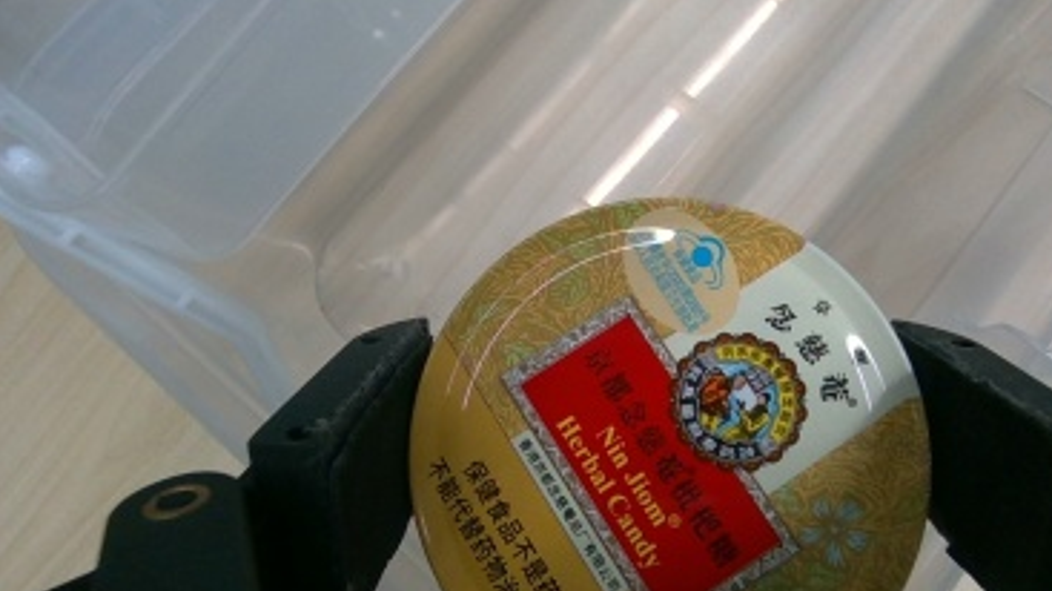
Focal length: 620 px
How long is the red label located at (692, 529), as best you can tell, in cm? Use a full sentence.
Answer:
The length of the red label located at (692, 529) is about 3.4 cm.
For my lab report, what is the width of the red label located at (692, 529), in cm? Use a full sentence.
Answer:
Measured across, the red label located at (692, 529) comes to 1.4 cm.
Camera-to-round candy tin located at (672, 428) range, in cm? Use a full sentence.
Answer:
Looking through the camera, the round candy tin located at (672, 428) is about 7.8 cm away.
